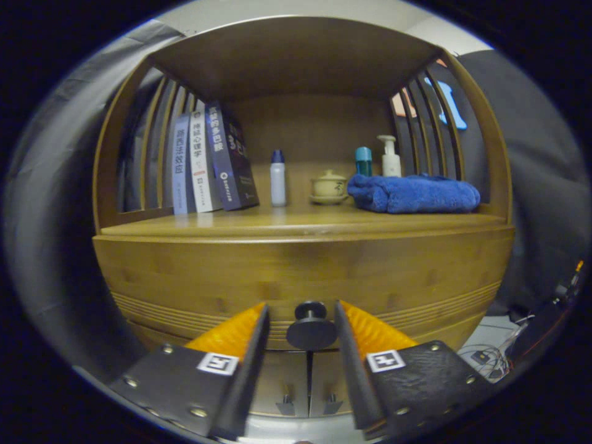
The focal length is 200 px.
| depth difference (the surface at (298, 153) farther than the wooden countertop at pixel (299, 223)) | 31.9 cm. |
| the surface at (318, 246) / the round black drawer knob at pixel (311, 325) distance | 7.0 cm. |
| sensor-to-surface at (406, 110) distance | 38.0 cm. |
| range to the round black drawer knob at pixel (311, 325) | 12.2 cm. |
